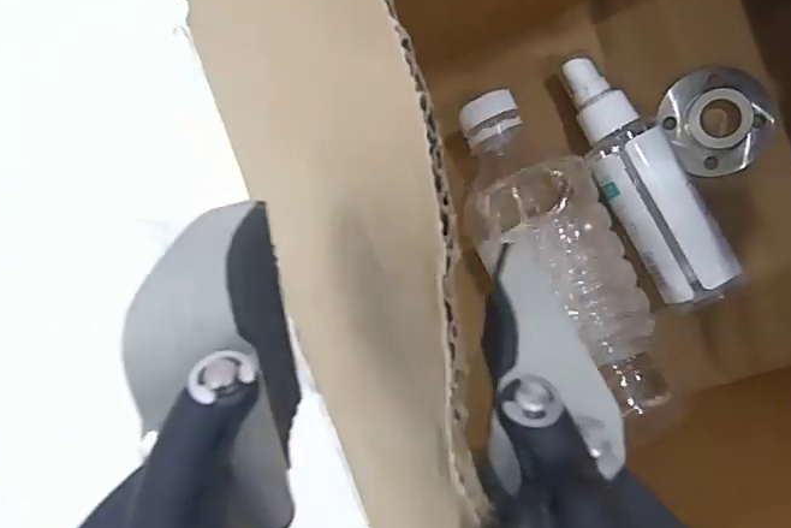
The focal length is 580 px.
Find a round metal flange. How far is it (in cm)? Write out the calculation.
Location: (718, 119)
Opposite edges: (692, 72), (747, 168)
Apparent size = sqrt((747 - 692)**2 + (168 - 72)**2) = 111 px
True size ~ 5.7 cm
Depth = focal length * true size / apparent size = 580 * 5.7 / 111 = 29.8 cm
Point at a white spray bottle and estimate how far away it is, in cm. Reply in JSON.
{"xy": [658, 199], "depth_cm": 27.4}
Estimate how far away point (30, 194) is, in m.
0.417
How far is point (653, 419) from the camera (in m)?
0.285
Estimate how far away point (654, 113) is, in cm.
30.9
